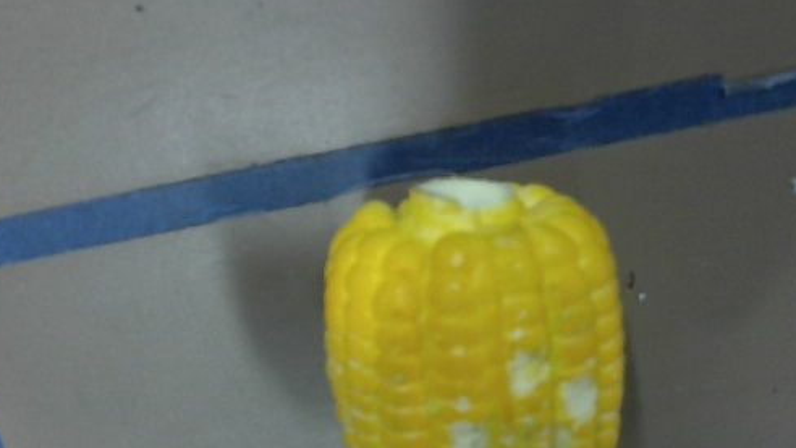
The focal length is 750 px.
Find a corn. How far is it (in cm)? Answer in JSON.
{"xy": [474, 333], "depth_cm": 11.3}
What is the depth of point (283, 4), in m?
0.150
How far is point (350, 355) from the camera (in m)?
0.120
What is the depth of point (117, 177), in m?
0.159
